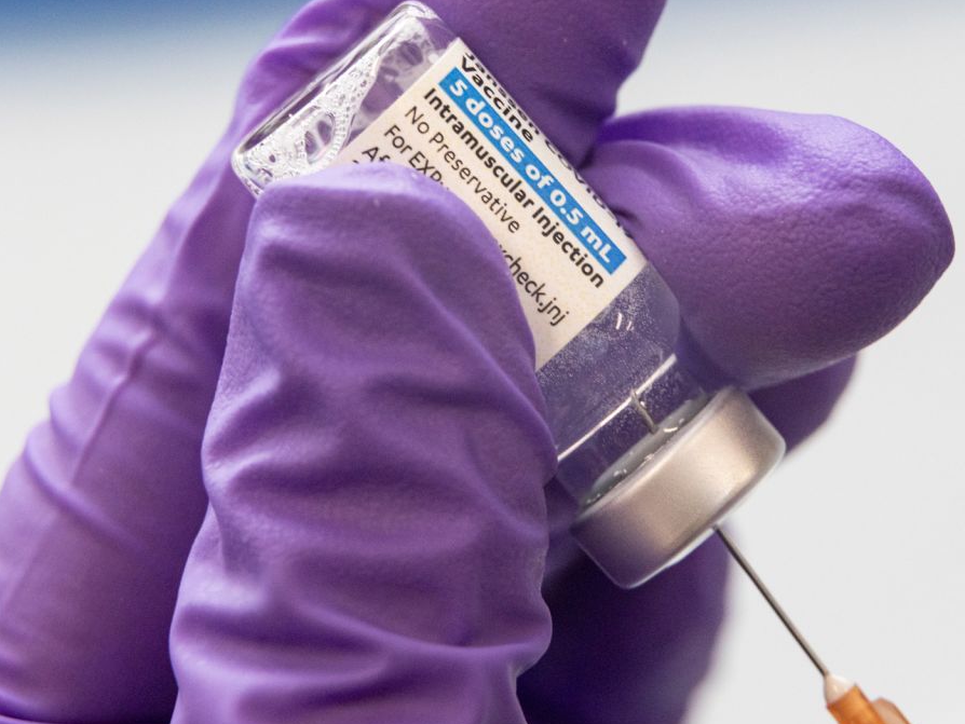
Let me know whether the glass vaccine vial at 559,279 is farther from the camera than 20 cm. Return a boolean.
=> false
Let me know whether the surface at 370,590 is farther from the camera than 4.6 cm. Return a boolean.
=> true
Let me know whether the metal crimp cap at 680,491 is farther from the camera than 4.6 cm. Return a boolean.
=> true
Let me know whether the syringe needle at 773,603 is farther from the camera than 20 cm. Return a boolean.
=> false
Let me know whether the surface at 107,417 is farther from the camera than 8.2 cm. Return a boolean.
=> true
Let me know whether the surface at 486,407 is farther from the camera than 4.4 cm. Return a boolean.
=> true
